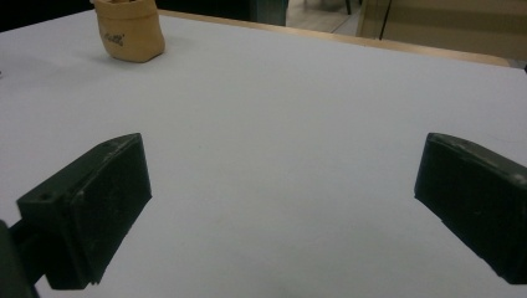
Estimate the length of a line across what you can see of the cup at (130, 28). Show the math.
Actual span ≈ 8.3 cm
Opposite edges: (100, 35), (159, 22)
Apparent span = √((159 - 100)² + (35 - 22)²) = 60 px
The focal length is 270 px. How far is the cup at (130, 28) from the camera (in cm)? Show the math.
Distance from the camera = focal length · actual span / apparent span = 270 · 8.3 / 60 = 37.4 cm
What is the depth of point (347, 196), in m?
0.19
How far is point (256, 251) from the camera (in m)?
0.16
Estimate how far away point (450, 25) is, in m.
1.29
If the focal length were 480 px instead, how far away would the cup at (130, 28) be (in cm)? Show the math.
Distance from the camera = focal length · actual span / apparent span = 480 · 8.3 / 60 = 66.4 cm
